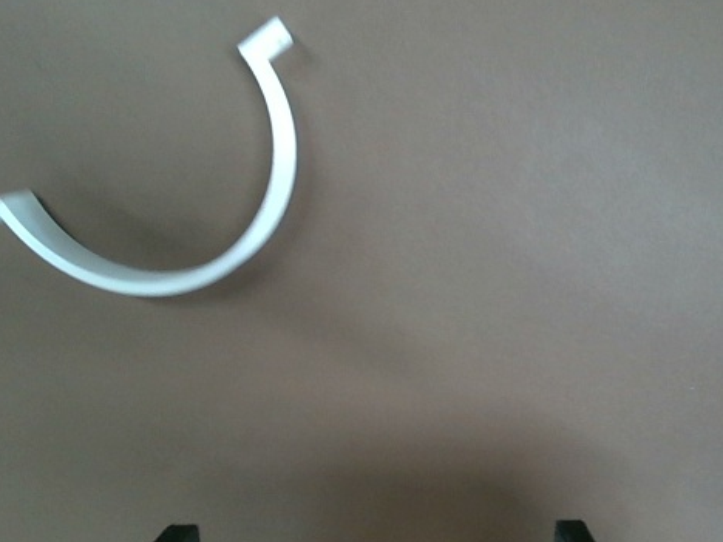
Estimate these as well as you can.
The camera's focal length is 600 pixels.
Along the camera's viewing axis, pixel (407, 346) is 360mm out.
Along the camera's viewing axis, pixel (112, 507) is 388mm out.
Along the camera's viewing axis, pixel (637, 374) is 356mm out.
